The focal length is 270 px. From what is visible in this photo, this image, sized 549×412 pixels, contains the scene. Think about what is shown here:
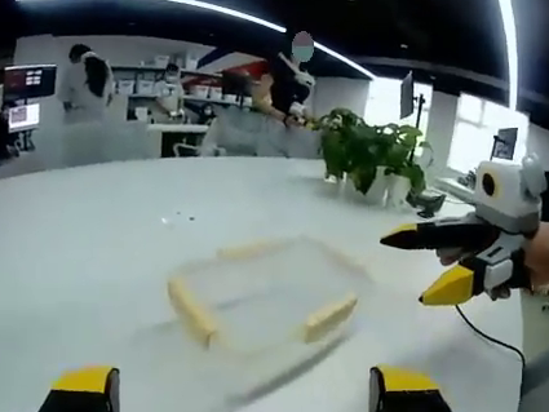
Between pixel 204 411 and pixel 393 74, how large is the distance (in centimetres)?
649.2

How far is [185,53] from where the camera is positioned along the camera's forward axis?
16.212 feet

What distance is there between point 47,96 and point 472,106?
684.5 centimetres

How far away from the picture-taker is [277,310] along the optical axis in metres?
0.284

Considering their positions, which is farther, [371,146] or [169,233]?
[371,146]

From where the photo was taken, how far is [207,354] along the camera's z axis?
8.16 inches

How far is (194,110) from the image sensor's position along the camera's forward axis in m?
4.908

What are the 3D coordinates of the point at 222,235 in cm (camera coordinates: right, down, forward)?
(-8.4, 4.8, 43.8)

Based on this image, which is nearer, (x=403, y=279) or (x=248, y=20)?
(x=403, y=279)

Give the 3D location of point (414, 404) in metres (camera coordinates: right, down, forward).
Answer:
(0.047, 0.061, 0.062)

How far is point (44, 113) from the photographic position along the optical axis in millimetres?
2097

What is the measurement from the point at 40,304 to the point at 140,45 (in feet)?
18.852

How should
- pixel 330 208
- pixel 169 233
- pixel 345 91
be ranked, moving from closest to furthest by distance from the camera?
pixel 169 233 → pixel 330 208 → pixel 345 91

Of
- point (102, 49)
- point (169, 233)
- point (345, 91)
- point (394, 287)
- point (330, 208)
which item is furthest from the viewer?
point (345, 91)

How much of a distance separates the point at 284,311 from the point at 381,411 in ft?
0.740

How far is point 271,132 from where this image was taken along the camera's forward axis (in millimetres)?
1577

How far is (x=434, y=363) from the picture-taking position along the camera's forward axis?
0.226m

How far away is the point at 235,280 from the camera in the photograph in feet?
1.063

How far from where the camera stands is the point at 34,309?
0.624 ft

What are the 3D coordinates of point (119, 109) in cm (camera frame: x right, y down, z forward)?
(-168.1, -113.7, 256.3)

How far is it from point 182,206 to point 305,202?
0.314m

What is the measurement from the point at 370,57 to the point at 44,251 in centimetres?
583.7

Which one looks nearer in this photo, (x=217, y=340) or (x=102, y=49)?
(x=217, y=340)
